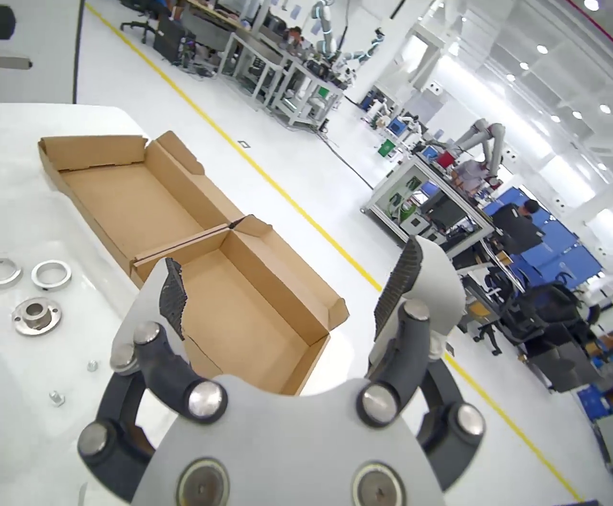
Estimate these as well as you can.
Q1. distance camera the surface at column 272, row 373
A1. ~42.4 cm.

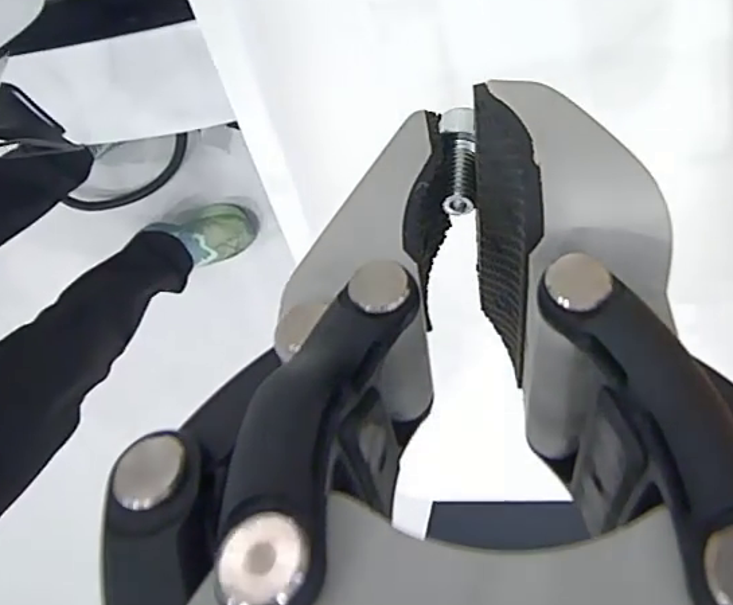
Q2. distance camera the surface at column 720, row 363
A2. ~38.5 cm.

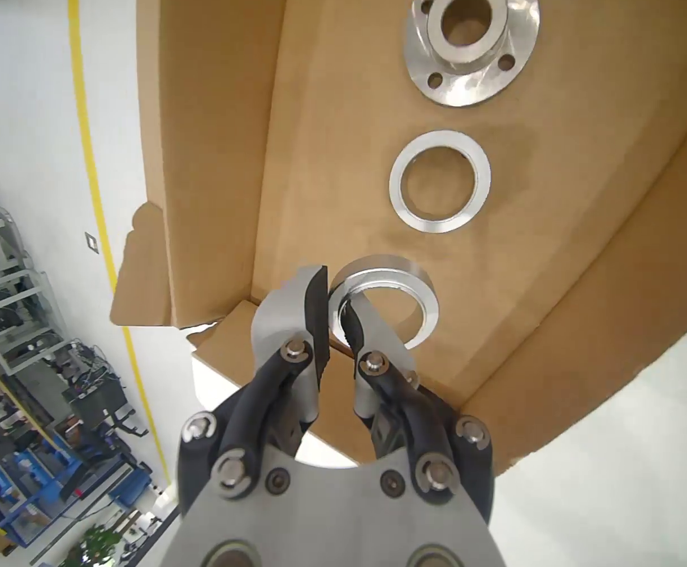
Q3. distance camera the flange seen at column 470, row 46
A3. ~10.6 cm.

